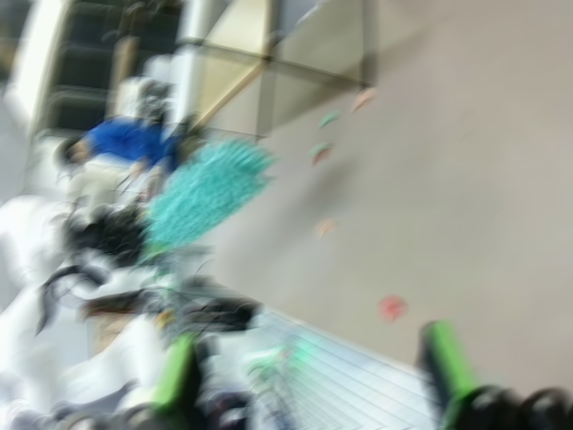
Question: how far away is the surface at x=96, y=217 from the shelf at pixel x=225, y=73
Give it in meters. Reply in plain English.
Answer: Just about 0.348 m.

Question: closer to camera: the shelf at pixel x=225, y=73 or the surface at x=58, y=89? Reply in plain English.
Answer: The shelf at pixel x=225, y=73 is closer.

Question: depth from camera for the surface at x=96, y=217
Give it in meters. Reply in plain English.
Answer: It's 0.689 m away.

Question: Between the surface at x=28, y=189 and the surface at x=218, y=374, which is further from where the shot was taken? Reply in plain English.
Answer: The surface at x=28, y=189 is the more distant one.

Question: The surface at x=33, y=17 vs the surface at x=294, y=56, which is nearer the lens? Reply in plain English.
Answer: The surface at x=294, y=56 is closer.

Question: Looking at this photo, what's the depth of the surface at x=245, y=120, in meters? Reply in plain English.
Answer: The surface at x=245, y=120 sits about 1.035 m away.

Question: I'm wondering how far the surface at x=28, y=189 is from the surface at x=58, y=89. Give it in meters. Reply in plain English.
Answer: Roughly 1.345 m in a straight line.

